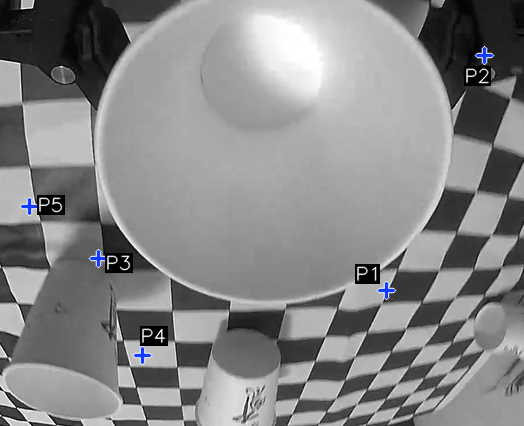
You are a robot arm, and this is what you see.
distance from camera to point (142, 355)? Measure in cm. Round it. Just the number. 26
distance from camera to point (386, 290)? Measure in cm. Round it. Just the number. 26
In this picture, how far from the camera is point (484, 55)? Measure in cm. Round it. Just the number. 7
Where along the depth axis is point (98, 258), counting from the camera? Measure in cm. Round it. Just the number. 20
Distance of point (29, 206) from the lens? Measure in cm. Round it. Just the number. 18
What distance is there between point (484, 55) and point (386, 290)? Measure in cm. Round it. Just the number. 22
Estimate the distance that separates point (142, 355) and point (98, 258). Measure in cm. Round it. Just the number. 11
